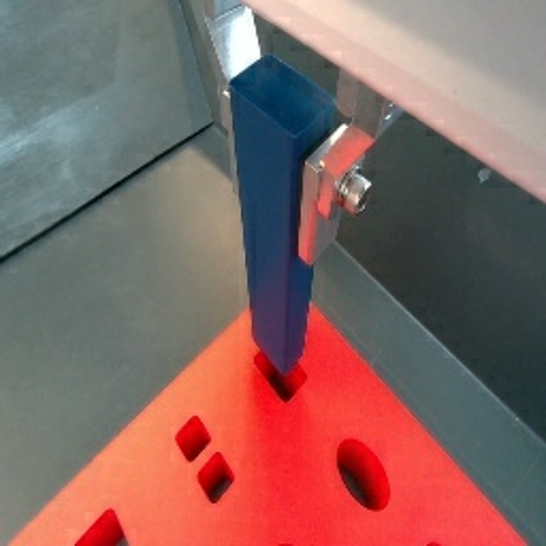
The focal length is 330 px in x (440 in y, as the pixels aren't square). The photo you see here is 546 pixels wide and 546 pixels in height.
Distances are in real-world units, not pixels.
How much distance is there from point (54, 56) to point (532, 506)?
0.56 m

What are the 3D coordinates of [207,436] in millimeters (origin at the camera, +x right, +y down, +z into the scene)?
(-41, 86, 232)

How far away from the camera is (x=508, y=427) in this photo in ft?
0.91

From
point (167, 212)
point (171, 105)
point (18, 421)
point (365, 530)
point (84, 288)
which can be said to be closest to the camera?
point (365, 530)

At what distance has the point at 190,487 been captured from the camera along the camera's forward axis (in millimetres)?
207

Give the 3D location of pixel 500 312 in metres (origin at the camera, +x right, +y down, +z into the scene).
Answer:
(0.189, 0.024, 0.267)

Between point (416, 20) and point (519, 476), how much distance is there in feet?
0.99

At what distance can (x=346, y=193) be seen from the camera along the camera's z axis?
0.11 meters

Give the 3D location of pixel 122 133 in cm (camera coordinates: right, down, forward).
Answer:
(-17.7, -12.8, 40.5)

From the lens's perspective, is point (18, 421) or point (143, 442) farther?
point (18, 421)

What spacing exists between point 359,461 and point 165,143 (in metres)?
0.36

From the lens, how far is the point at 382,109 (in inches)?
3.78

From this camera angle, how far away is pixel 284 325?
0.19m

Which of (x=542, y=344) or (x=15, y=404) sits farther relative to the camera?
(x=15, y=404)

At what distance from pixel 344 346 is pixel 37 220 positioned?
13.37 inches

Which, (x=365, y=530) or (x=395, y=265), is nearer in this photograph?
(x=365, y=530)

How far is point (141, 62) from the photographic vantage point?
16.37 inches

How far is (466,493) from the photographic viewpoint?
0.678 ft

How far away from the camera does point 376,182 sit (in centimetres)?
31.0

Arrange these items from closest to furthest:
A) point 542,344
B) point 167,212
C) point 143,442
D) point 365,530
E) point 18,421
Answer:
point 365,530 < point 143,442 < point 542,344 < point 18,421 < point 167,212

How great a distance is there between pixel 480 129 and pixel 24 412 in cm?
34.3

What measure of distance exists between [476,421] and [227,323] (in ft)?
0.74

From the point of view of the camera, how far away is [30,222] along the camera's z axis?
0.36m
